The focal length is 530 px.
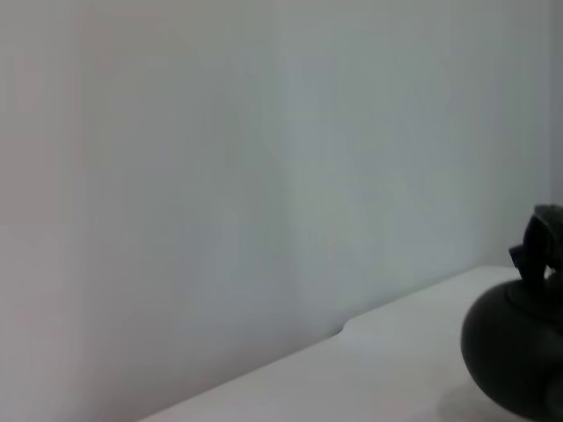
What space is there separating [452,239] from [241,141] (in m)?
0.46

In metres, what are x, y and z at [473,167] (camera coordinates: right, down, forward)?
(0.331, -0.077, 0.901)

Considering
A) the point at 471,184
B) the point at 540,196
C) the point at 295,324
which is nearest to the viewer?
the point at 295,324

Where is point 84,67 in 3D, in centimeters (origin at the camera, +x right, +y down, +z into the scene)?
(-16.4, -12.6, 46.5)

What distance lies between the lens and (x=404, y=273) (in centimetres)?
80.6

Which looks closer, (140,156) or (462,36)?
(140,156)

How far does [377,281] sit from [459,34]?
40.3 centimetres

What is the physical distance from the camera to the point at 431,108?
80.5 centimetres

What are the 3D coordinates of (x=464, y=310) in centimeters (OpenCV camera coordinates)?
(26.1, 13.5, 74.4)

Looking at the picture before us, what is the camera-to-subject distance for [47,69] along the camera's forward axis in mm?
445

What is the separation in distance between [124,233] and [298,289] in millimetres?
245

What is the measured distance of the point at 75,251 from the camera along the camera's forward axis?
1.561ft

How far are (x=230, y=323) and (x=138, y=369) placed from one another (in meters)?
0.11

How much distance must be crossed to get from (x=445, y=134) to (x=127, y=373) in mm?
584

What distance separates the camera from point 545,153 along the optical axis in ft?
3.49

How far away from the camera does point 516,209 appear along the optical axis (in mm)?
1013

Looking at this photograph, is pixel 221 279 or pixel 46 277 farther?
pixel 221 279

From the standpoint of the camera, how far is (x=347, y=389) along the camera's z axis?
0.54m

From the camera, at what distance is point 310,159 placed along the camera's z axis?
2.142ft

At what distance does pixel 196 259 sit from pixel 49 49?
0.24 metres

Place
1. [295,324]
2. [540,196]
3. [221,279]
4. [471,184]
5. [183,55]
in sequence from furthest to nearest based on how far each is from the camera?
[540,196]
[471,184]
[295,324]
[221,279]
[183,55]

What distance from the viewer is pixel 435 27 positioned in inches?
31.10

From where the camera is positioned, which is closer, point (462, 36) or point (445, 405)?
point (445, 405)
